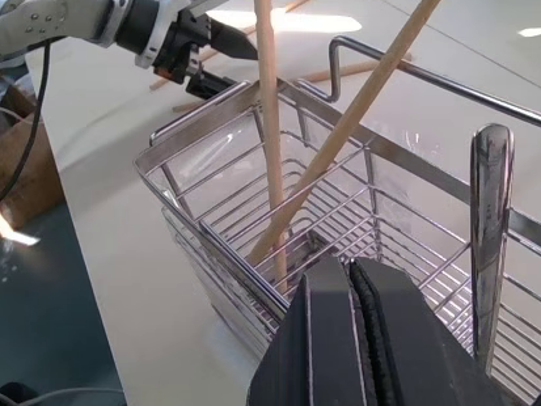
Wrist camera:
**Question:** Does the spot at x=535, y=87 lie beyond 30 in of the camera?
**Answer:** Nope.

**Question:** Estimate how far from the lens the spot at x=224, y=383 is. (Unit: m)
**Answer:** 0.303 m.

